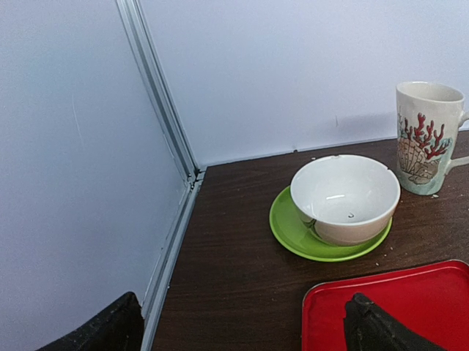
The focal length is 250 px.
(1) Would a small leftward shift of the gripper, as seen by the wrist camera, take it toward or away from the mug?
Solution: away from
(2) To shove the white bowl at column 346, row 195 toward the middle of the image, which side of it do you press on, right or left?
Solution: right
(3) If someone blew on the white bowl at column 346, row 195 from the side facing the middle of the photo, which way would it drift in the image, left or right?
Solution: right
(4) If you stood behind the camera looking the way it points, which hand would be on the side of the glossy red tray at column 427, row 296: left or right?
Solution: right
